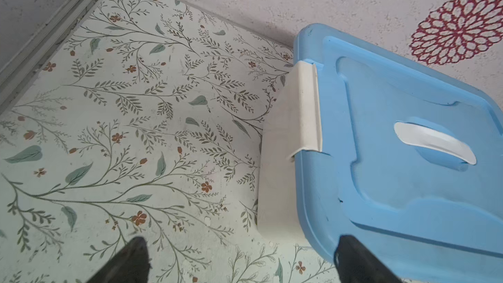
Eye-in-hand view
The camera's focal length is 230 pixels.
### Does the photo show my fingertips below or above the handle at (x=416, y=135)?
below

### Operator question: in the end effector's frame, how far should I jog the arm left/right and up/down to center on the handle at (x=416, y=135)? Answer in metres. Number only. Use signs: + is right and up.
(+0.182, -0.037)

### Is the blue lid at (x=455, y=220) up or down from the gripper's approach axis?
down

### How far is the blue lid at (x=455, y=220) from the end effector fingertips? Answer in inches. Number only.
9.0

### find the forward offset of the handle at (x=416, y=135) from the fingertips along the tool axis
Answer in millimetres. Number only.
146

